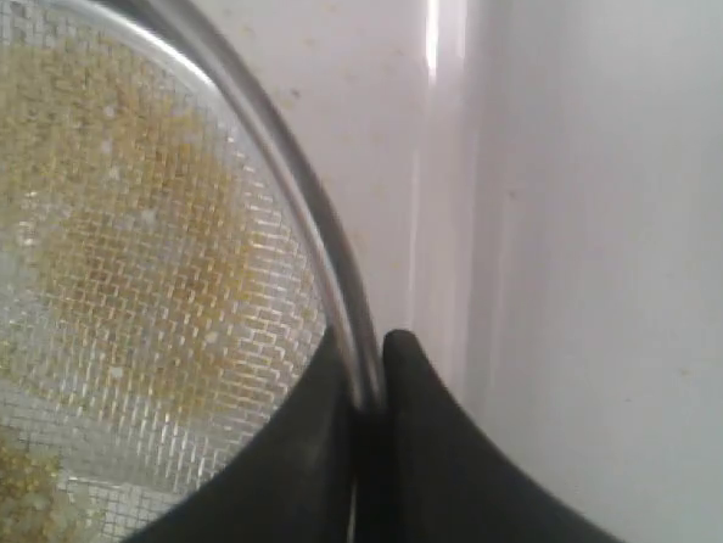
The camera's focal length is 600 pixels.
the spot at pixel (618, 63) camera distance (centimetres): 17
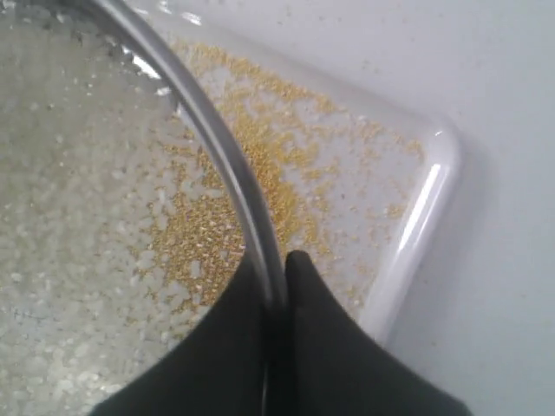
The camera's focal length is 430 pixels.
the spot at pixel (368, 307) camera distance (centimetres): 25
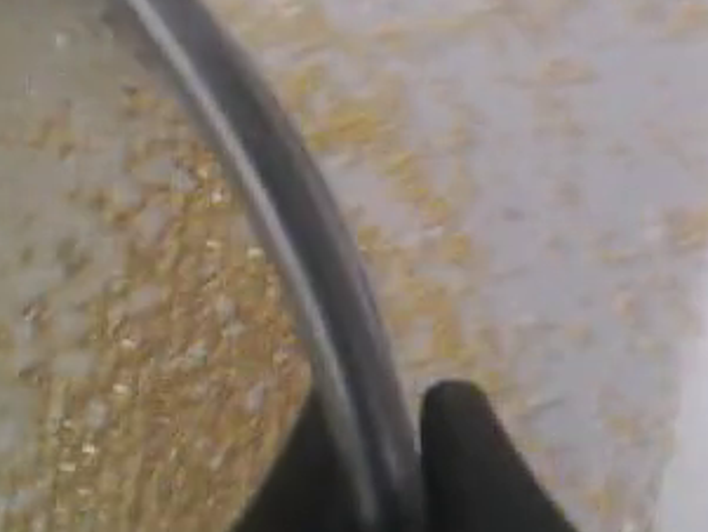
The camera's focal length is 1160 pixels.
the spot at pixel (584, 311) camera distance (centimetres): 21
